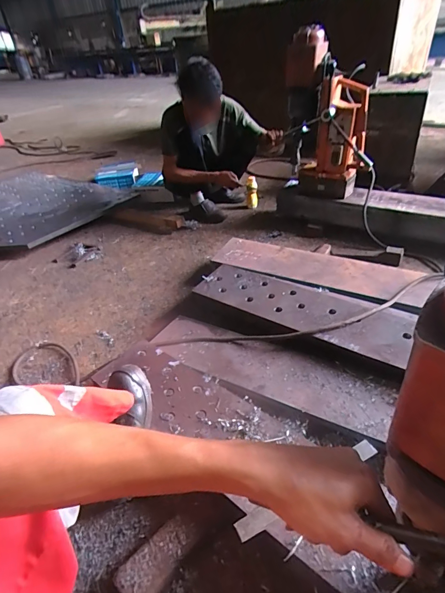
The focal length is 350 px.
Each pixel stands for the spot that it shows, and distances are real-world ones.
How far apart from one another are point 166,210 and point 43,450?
2.00 meters

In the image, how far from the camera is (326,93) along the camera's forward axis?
1.38m

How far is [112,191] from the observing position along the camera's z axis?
221.0cm

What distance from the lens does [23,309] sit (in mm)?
1441

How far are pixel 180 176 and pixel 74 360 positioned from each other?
1.03 meters

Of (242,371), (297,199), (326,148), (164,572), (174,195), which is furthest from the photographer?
(174,195)

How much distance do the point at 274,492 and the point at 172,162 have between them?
1657 millimetres

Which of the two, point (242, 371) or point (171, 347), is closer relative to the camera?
point (242, 371)

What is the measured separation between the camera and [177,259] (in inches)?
65.03

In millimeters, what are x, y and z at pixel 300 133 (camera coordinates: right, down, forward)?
(348, -723, 1574)

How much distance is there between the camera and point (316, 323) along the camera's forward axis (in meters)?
1.05

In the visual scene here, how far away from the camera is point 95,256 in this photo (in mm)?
1726

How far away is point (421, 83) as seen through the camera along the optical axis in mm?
1766

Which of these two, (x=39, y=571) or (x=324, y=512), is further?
(x=39, y=571)

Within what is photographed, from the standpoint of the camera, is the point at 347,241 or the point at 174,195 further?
the point at 174,195

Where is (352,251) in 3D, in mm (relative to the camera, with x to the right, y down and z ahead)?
(563, -196, 1531)

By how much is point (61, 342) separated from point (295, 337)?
0.82 meters

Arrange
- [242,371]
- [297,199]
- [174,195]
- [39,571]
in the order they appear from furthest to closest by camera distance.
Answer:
1. [174,195]
2. [297,199]
3. [242,371]
4. [39,571]

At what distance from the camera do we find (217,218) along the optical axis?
1937 mm

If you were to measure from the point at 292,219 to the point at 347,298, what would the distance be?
0.73 m

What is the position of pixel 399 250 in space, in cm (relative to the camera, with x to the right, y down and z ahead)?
(70.3, -18.4, 140.6)

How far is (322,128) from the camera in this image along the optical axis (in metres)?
1.44

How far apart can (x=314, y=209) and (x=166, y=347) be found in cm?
102.8
